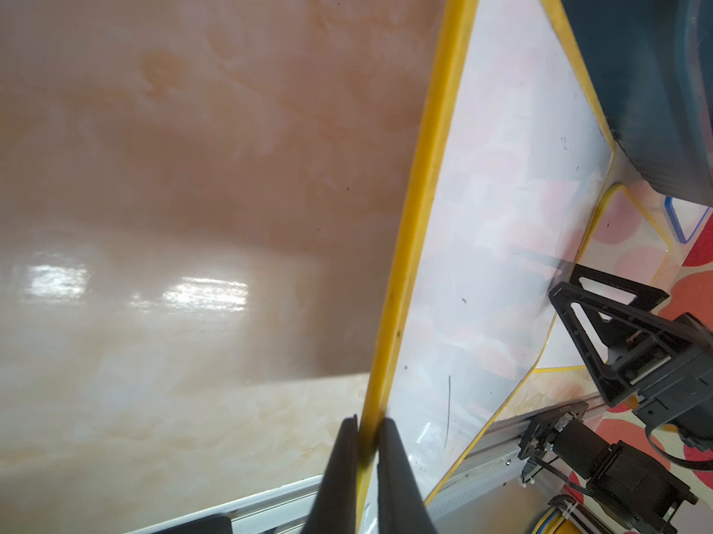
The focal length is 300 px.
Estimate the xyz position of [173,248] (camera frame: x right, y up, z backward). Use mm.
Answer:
(-72, 7, -122)

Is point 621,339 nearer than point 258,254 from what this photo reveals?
No

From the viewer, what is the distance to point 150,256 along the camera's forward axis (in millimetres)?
119

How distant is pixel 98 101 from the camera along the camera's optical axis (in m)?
0.10

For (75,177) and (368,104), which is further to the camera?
(368,104)

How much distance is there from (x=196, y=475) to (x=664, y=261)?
67.5 cm

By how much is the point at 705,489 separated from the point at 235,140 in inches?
35.85

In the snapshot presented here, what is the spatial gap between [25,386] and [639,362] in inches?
12.65

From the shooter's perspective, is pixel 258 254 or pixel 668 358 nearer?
pixel 258 254

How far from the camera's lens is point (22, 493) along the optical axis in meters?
0.13

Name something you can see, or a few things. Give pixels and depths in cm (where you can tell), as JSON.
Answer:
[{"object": "yellow-rimmed whiteboard", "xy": [493, 278]}, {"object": "table", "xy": [155, 231], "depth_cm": 11.7}]

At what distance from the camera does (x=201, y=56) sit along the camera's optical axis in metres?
0.10

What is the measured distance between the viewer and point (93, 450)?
138 millimetres

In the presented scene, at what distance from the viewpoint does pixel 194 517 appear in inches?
7.09

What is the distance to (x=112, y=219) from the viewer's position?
10.9 cm

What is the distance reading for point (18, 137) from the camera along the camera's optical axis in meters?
0.09

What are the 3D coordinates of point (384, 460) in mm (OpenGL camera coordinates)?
(7, -45, -75)

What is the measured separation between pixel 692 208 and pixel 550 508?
0.66 meters
